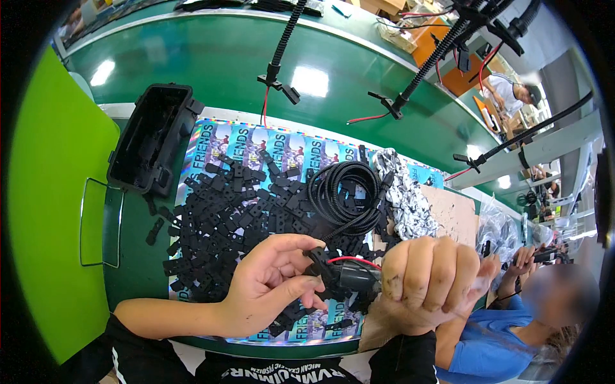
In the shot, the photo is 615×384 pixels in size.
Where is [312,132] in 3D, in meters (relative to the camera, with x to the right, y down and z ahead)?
(0.006, -0.122, 0.361)

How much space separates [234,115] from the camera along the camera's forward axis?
0.326m

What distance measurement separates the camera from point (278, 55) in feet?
0.499

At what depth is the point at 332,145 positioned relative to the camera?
1.194ft

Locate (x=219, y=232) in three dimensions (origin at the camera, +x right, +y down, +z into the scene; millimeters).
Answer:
(-139, 56, 280)

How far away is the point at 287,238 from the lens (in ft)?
0.534

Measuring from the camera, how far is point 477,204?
0.463 metres

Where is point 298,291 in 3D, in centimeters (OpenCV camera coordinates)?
(-1.0, 8.5, 16.1)

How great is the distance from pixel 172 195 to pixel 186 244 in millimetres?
84

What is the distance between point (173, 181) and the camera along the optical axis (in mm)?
267

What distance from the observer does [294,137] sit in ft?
1.135

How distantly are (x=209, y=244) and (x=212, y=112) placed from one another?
0.235 m

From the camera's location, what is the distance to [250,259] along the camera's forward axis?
0.532 ft

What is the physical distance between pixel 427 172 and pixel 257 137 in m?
0.396

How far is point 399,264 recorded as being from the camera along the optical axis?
0.123 meters
